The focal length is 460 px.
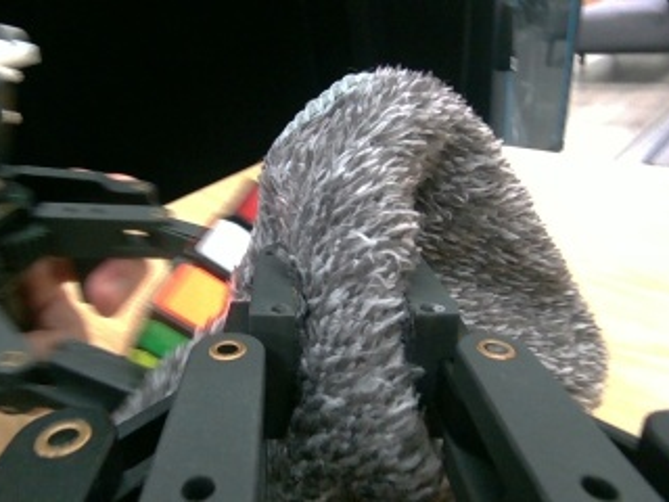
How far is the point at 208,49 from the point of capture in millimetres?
1117

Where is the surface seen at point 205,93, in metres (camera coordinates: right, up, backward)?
(-0.332, 0.406, -1.143)

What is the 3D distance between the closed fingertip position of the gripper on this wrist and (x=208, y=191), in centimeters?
45.9

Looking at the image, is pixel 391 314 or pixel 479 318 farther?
pixel 479 318

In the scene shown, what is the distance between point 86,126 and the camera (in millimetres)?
938

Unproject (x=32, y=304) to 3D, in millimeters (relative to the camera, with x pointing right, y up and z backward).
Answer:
(-135, -24, -191)

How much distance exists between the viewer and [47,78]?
0.86 metres

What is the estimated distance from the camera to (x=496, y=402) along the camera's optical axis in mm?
63

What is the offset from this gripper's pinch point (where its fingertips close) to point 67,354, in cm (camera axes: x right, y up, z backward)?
(-7.2, -2.2, -0.5)

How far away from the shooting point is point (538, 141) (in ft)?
6.20

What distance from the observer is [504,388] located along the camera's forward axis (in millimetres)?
66

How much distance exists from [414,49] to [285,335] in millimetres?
1453

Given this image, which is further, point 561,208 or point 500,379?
point 561,208

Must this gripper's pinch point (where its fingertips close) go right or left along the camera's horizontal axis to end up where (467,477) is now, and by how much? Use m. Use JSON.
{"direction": "right", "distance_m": 0.019}

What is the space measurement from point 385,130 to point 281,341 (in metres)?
0.04

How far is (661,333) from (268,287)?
0.27m

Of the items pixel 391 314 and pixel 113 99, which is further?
pixel 113 99

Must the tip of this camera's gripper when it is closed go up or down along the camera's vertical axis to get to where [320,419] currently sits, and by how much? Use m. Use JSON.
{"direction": "down", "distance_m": 0.022}

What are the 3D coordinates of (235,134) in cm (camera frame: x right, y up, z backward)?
(-27.7, 32.2, -124.4)

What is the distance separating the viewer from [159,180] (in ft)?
3.62

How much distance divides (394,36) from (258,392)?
149.6cm

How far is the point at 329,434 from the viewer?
0.248 feet

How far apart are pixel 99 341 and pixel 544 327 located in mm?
299

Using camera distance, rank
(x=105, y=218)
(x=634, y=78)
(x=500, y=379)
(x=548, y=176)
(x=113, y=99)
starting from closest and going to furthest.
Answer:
(x=500, y=379) < (x=105, y=218) < (x=548, y=176) < (x=113, y=99) < (x=634, y=78)

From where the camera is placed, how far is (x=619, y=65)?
125.34 inches

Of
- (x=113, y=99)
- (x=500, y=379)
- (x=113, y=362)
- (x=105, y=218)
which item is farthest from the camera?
(x=113, y=99)

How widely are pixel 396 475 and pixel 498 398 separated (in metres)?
0.02
